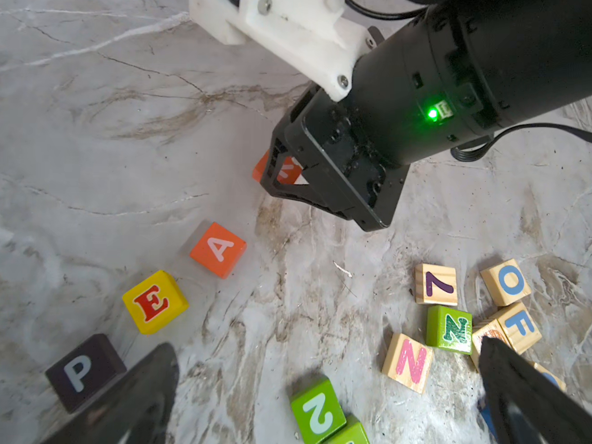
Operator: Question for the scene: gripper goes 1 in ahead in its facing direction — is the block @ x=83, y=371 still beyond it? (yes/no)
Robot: Yes
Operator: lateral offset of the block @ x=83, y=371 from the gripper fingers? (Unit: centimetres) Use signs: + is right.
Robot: -15.4
